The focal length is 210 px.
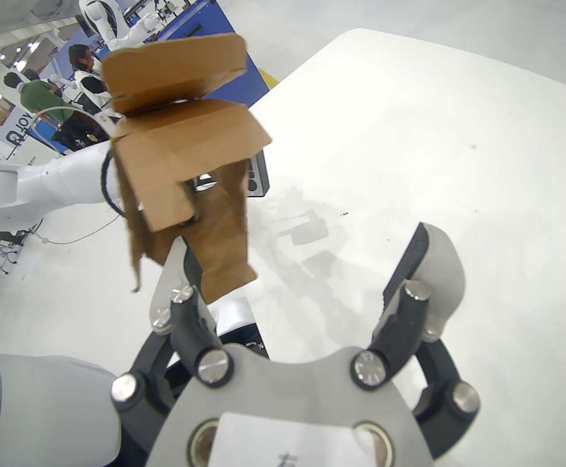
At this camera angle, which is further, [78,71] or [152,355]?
[78,71]

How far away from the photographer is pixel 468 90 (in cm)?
34.1

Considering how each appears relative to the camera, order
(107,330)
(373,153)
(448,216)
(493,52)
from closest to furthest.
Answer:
(448,216) → (373,153) → (493,52) → (107,330)

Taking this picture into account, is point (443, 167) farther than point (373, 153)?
No

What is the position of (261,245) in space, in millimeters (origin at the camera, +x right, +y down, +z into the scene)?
(-47, 41, 381)

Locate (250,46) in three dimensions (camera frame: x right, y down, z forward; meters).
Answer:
(-0.541, -2.503, 2.917)

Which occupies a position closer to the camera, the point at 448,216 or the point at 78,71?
the point at 448,216

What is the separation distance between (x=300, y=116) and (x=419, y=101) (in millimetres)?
242

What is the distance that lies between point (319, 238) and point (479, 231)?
0.20 meters

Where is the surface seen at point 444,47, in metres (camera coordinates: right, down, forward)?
(0.318, -0.357, 0.408)

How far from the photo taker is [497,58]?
1.16 meters

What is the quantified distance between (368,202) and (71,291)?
299.9cm

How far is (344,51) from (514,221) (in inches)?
21.92

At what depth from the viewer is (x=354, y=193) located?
0.35 metres

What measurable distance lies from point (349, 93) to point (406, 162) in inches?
9.20

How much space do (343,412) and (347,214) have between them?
304 millimetres

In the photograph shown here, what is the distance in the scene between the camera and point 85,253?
2.25m

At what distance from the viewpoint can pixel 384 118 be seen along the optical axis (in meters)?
0.39

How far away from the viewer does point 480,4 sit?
141.4 centimetres

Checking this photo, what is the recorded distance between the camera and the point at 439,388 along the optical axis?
64mm

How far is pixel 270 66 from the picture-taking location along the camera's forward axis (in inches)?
93.24

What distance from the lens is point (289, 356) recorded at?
28.1 centimetres

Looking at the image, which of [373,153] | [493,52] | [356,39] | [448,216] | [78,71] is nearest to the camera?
[448,216]
